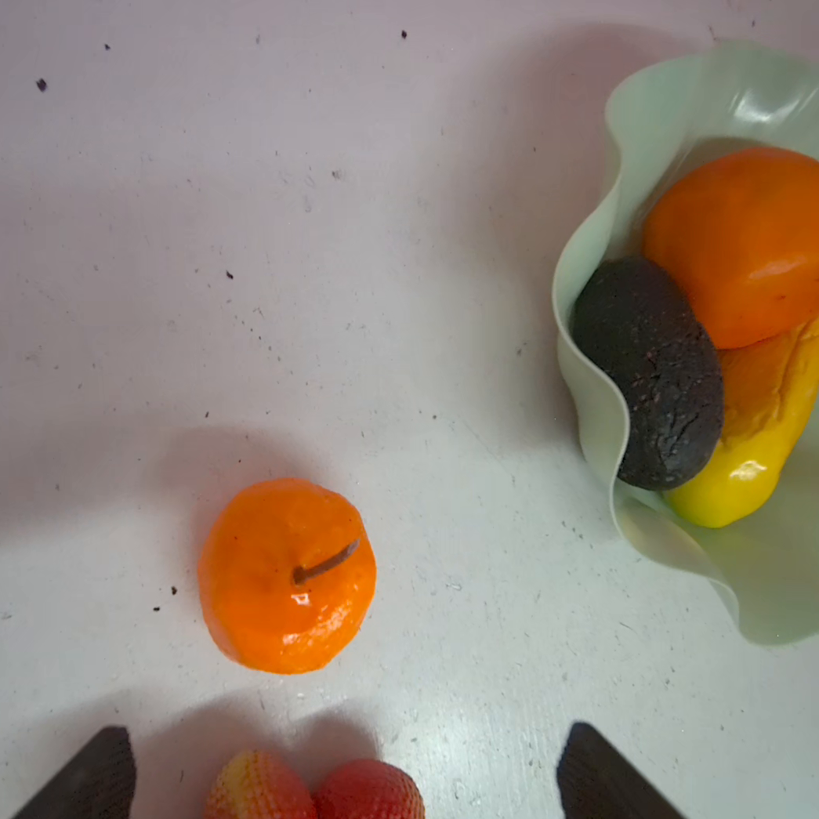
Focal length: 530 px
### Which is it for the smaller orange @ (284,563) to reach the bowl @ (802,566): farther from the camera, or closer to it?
farther

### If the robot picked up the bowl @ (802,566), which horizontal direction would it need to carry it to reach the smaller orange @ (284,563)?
left

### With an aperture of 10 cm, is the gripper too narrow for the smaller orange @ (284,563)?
No

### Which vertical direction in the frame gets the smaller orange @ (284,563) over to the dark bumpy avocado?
up

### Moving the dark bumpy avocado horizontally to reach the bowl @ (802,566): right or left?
right

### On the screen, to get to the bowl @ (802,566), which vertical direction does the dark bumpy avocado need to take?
down

